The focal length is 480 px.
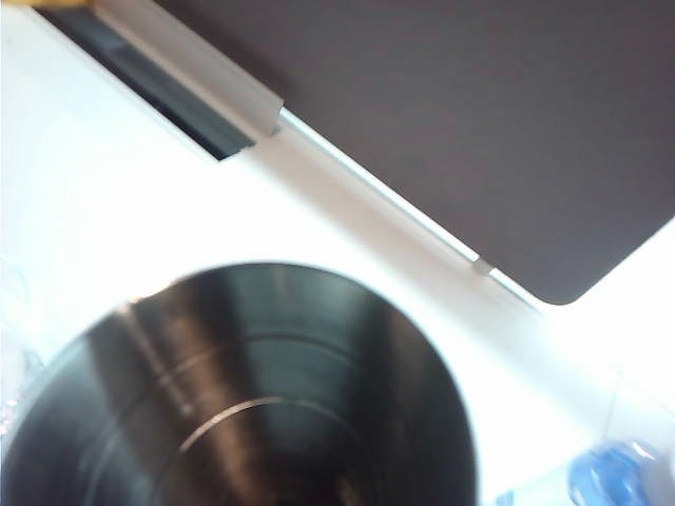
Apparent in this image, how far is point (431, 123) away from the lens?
0.525 m

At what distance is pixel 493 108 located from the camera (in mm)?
478

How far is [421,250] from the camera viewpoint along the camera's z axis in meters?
0.587

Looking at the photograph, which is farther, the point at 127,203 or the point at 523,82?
the point at 127,203

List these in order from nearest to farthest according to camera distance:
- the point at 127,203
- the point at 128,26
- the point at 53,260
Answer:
the point at 53,260 → the point at 127,203 → the point at 128,26

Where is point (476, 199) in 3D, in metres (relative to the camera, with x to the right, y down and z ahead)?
(0.150, -0.059, 0.543)

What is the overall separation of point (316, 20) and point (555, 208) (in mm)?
332

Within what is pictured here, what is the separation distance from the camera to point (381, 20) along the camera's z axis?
1.639 ft

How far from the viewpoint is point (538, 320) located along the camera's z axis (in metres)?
0.576

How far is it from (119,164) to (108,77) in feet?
0.517

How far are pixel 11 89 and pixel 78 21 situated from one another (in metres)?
0.178

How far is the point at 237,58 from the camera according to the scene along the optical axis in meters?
0.642

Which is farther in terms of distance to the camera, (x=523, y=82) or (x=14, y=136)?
(x=14, y=136)

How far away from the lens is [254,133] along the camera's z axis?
2.049 ft

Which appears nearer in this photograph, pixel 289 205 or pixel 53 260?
pixel 53 260

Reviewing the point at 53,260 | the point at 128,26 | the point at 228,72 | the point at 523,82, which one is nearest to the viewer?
the point at 53,260

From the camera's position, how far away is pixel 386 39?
507 millimetres

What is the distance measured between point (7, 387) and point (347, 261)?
1.056 feet

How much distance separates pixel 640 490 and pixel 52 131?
581 mm

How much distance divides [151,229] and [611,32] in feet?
1.457

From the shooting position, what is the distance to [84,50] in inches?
24.22

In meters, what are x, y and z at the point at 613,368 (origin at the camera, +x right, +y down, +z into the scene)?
(0.317, 0.137, 0.566)

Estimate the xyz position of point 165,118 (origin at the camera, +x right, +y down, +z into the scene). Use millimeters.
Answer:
(-216, -161, 583)
